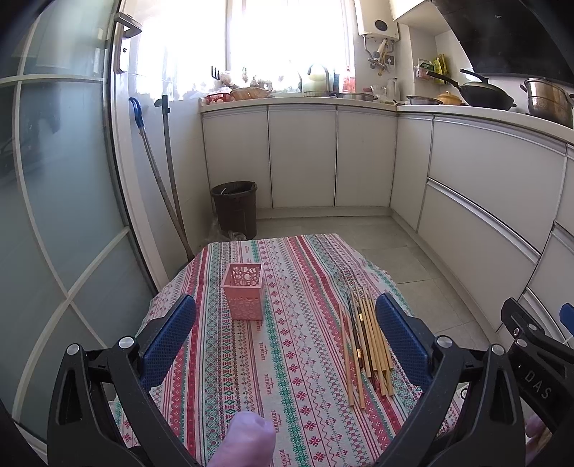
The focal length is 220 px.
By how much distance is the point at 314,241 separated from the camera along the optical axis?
2.290ft

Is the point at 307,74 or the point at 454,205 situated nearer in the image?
the point at 454,205

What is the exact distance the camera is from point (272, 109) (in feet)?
3.655

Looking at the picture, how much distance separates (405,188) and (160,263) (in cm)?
128.1

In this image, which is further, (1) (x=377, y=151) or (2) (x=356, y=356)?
(1) (x=377, y=151)

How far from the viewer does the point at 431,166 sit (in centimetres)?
87.9

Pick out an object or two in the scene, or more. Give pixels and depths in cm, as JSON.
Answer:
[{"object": "brown waste bin", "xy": [235, 208], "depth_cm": 110.7}, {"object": "pink perforated utensil holder", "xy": [244, 292], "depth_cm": 39.4}, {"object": "striped tablecloth", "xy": [287, 359], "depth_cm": 35.2}]

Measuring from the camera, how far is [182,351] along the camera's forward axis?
352 millimetres

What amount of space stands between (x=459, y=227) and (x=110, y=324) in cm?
118.9

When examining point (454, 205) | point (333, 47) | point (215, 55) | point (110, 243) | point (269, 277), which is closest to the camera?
point (110, 243)

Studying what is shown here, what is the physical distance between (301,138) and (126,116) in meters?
0.994

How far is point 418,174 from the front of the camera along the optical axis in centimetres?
100.1

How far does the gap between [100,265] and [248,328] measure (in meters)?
0.339

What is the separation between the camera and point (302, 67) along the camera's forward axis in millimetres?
1463

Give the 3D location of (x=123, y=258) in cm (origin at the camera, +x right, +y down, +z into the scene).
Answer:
(-38.4, 5.6, 41.5)

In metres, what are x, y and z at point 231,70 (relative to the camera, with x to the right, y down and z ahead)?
(-0.482, -1.417, 1.479)

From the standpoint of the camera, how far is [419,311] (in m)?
0.717

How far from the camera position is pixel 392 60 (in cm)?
129.3
